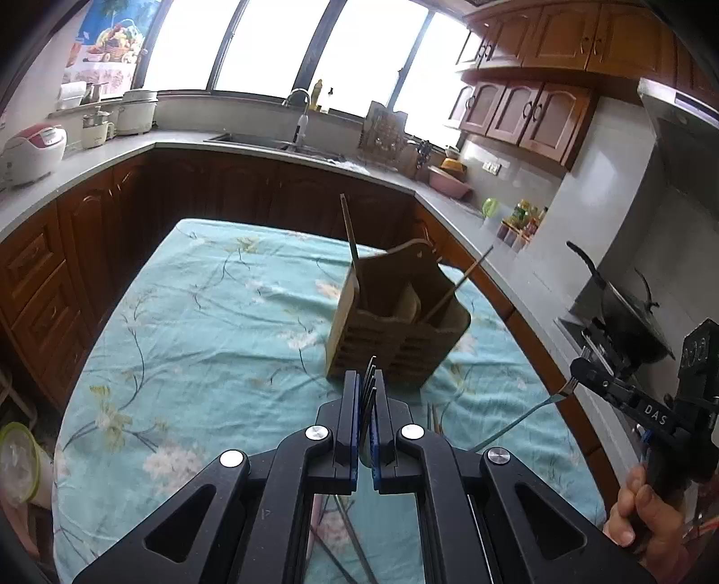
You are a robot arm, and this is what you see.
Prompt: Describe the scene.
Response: This is a kitchen with dark wooden cabinets, a pale countertop along the walls and bright windows above the sink. In the middle is a table covered with a light blue floral cloth, holding a brown utensil holder with sticks in it. Black gripper jaws are in the foreground, and a hand on the right holds another black gripper with a fork.

Prompt: Nearer to camera: point (436, 168), or point (228, 282)? Tell me briefly.
Response: Point (228, 282), it seems.

Prompt: I need to know: is the teal flowered cloth @ (215, 323) nearer the camera than the wooden utensil holder @ (396, 323) is?
Response: no

Prompt: Figure out whether point (388, 280) or point (539, 214) is nearer the camera. Tell me briefly.
Response: Looks like point (388, 280).

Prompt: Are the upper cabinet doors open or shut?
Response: Shut

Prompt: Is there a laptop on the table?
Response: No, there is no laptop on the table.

